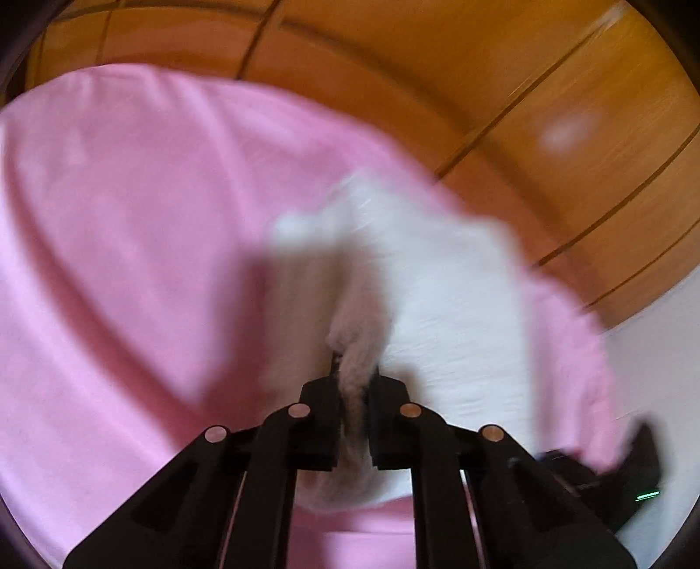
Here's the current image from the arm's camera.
(1) what is distance of the sheet near x=131, y=262 to the camera
Answer in centimeters.
Solution: 12.5cm
(2) In three-dimensional space, how far apart are the wall near x=481, y=88 and the sheet near x=131, y=262? Answer in centimeters.
Solution: 48.7cm
(3) Quick one: depth of the wall near x=481, y=88? Answer in centimeters.
Solution: 28.9cm
(4) Tell me which of the surface at x=233, y=218 and the surface at x=268, y=173 is more distant from the lens.
Solution: The surface at x=268, y=173
(5) which of the surface at x=320, y=133 and the surface at x=161, y=131 does the camera see from farther away
Solution: The surface at x=320, y=133
(6) If I drew a straight line from the surface at x=233, y=218 to the surface at x=161, y=131, how long would it be? Answer in centimeters.
Solution: 13.4cm
(7) How far into the scene is the surface at x=385, y=131, counting from the camera? Answer in centimeters.
Solution: 38.3cm
